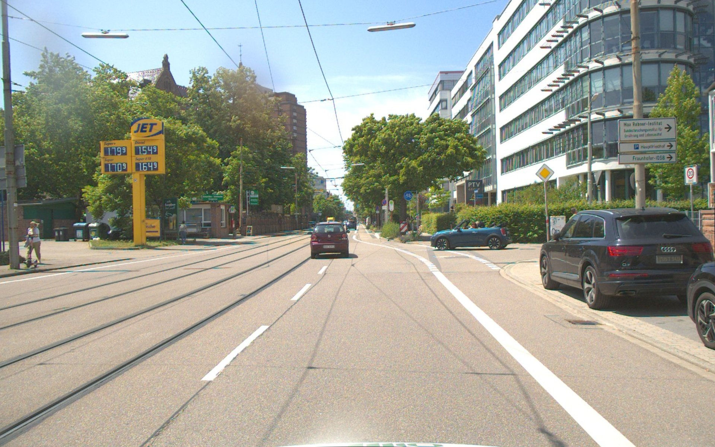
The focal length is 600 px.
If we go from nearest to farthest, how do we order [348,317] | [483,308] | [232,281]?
1. [348,317]
2. [483,308]
3. [232,281]

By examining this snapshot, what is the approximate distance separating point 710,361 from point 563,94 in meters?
38.7

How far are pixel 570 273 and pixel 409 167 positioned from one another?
92.7 feet

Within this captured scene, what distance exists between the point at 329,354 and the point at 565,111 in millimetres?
39524

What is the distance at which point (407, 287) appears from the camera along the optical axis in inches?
571

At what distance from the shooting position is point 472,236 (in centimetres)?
2827

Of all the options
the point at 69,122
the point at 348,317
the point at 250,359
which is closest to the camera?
the point at 250,359

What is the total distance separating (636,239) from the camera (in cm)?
1002

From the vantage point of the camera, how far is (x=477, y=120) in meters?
71.7

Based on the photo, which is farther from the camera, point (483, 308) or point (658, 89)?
point (658, 89)

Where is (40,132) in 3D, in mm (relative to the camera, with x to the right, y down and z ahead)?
(-30495, -7883, 56725)

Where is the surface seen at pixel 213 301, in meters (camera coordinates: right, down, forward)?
(-3.00, 1.57, 12.07)

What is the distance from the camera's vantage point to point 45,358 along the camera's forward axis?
7173 mm

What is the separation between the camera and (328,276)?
1754 centimetres

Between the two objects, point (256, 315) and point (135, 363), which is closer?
point (135, 363)

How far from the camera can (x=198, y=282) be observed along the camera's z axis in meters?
16.3

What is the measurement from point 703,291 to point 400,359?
3.97 meters

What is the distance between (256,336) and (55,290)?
10081mm

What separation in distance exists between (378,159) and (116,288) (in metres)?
29.3

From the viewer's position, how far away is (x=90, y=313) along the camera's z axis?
10834 millimetres

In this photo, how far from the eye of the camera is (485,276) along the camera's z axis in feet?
56.0

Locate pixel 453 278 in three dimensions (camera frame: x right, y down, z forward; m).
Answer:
(2.50, 1.54, 16.76)

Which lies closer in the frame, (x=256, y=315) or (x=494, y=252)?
(x=256, y=315)
